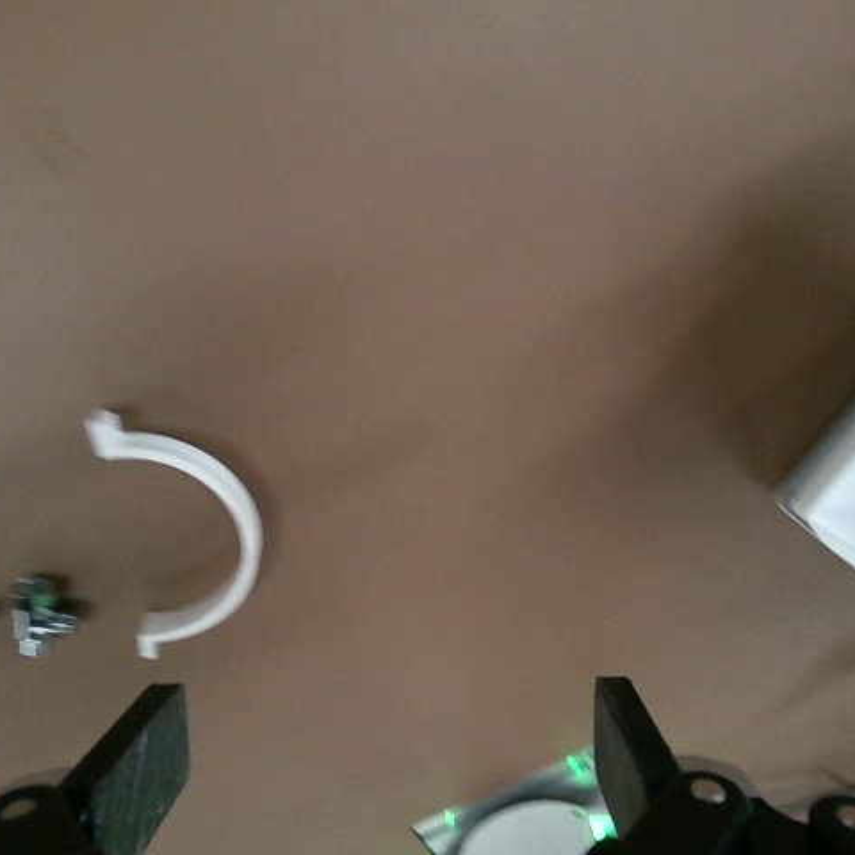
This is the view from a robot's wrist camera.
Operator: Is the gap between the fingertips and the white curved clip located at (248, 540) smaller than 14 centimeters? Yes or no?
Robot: No
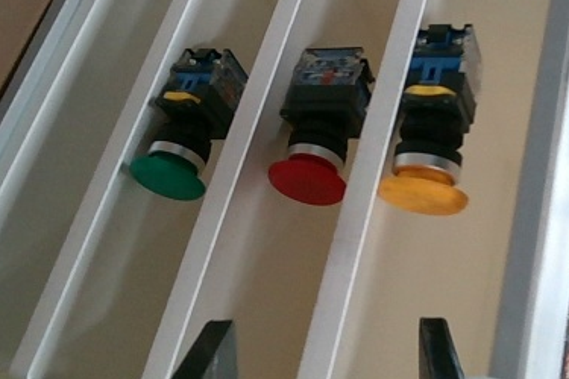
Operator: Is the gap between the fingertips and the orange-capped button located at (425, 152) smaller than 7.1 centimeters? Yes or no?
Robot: No
